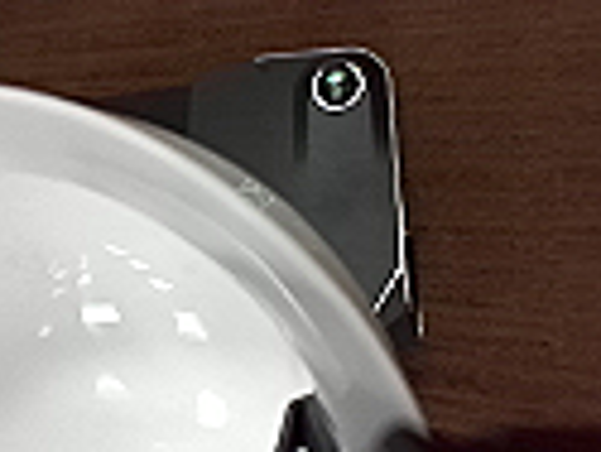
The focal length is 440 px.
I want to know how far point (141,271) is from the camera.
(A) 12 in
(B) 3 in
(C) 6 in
C
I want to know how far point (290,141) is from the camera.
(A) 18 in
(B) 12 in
A
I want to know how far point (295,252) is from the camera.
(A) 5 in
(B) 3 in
A
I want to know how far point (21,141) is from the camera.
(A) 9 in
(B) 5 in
B
